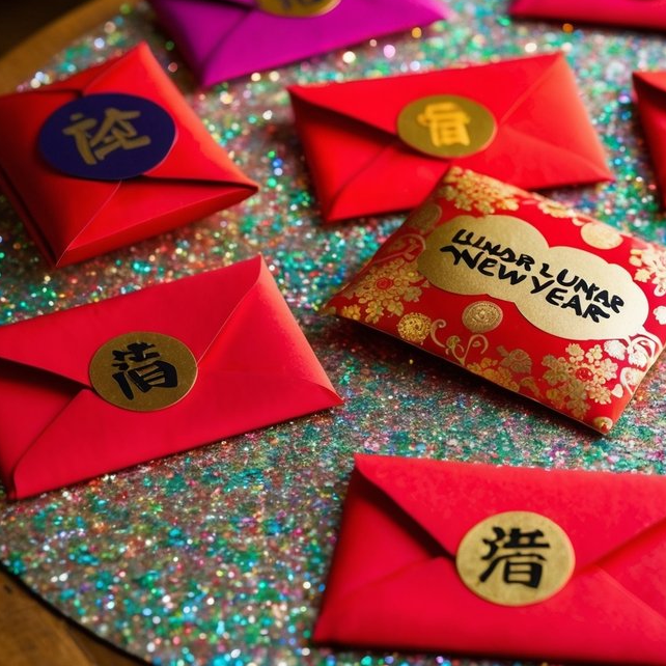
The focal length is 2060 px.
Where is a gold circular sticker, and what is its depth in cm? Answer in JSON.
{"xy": [515, 558], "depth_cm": 88.3}
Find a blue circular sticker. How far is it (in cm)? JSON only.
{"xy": [107, 137], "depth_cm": 103.9}
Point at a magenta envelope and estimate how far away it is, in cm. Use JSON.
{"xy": [269, 35], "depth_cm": 111.7}
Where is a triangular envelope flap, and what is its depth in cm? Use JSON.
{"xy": [536, 492], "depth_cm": 90.6}
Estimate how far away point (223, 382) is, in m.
0.946
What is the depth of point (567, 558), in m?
0.882
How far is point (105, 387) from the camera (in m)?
0.940
